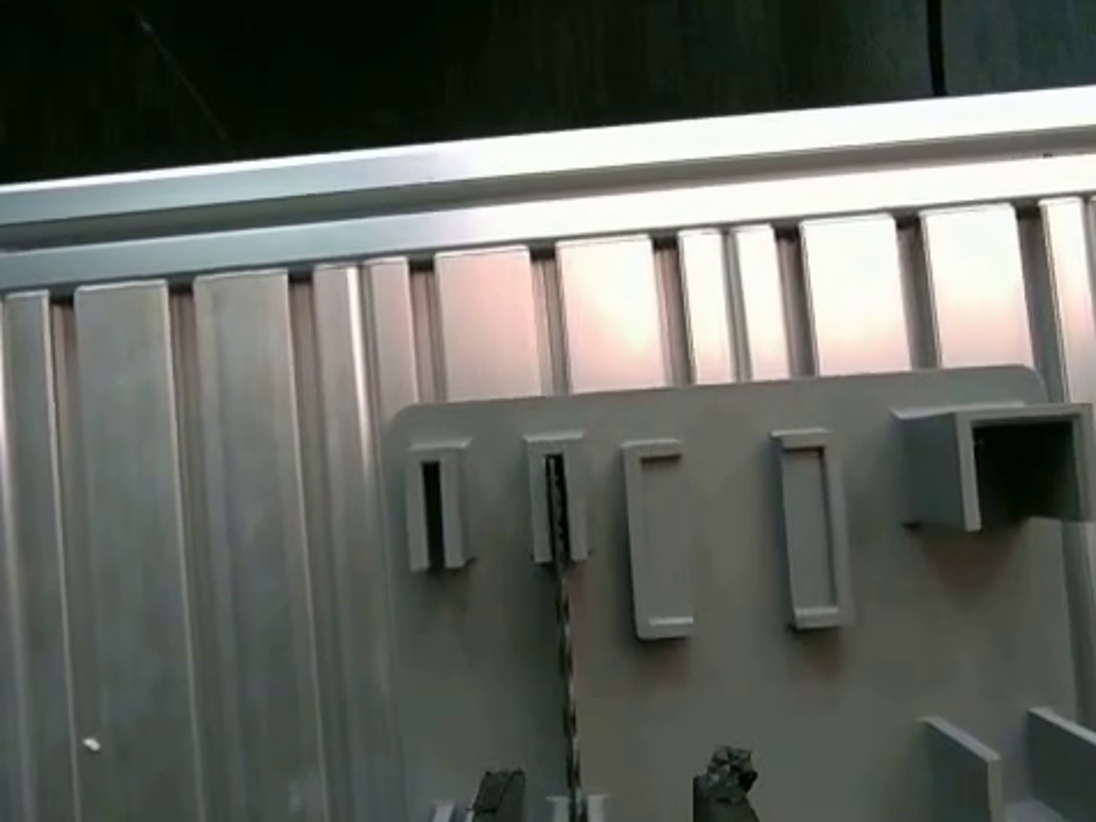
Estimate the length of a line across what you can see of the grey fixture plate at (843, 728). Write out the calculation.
Physical span ≈ 20.9 cm
Edge pixels: (396, 685), (1070, 648)
Apparent span = sqrt((1070 - 396)^2 + (685 - 648)^2) = 675 px
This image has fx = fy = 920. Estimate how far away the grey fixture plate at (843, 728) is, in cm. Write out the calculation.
Depth = focal length * physical span / apparent span = 920 * 20.9 / 675 = 28.5 cm
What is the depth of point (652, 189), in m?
0.30
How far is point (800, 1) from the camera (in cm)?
113.6
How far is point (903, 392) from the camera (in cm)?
28.5
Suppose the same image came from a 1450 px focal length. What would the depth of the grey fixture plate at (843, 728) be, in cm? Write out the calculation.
Depth = focal length * physical span / apparent span = 1450 * 20.9 / 675 = 44.9 cm
